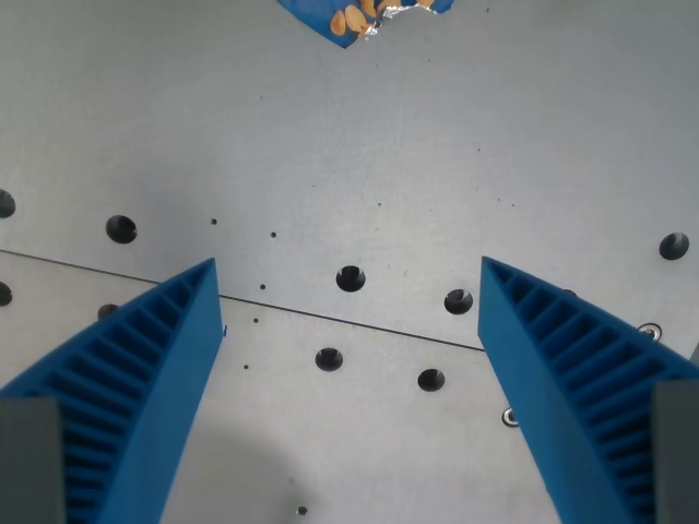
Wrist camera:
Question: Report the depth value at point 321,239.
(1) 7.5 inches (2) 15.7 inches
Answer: 2

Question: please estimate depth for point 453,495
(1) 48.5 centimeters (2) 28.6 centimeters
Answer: 1

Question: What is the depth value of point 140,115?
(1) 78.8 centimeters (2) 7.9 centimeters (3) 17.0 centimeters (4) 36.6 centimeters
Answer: 4

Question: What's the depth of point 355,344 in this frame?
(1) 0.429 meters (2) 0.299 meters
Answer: 1

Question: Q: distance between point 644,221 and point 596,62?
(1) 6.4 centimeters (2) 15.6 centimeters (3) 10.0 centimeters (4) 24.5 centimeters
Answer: 3

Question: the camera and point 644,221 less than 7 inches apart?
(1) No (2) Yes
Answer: 1

